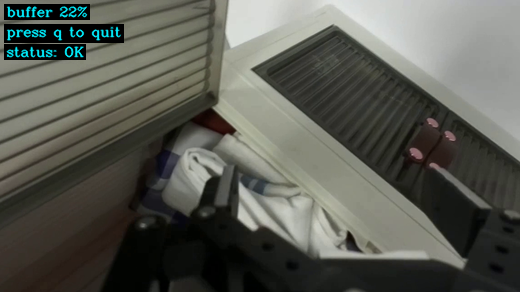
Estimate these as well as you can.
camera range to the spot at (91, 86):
202 mm.
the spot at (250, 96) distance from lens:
318 mm.
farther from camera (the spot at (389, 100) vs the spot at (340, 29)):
The spot at (340, 29).
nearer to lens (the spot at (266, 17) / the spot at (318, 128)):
The spot at (318, 128).
